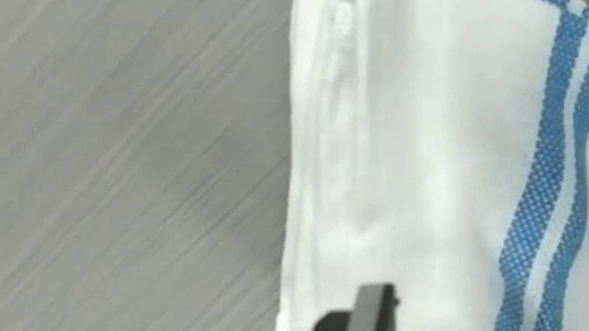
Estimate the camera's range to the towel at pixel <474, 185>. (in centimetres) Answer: 23.8 cm
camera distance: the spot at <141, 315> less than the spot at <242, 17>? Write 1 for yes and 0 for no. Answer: 0
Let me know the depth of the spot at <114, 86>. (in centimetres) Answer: 27.7 cm
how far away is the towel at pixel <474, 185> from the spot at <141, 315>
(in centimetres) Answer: 13.6 cm
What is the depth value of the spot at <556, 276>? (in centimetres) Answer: 23.3 cm
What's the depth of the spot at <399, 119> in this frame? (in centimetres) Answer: 23.9 cm
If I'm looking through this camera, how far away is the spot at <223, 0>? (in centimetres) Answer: 26.0 cm
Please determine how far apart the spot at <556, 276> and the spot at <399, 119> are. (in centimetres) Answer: 6.5 cm
